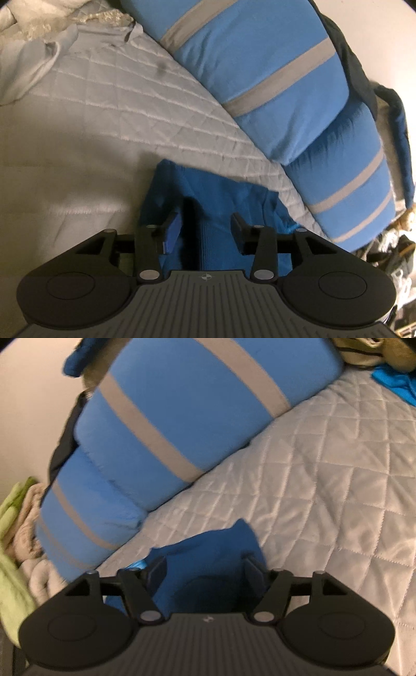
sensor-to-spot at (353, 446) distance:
16.5 centimetres.
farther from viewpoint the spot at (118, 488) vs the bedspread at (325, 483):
The spot at (118, 488).
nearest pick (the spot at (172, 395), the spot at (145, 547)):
The spot at (172, 395).
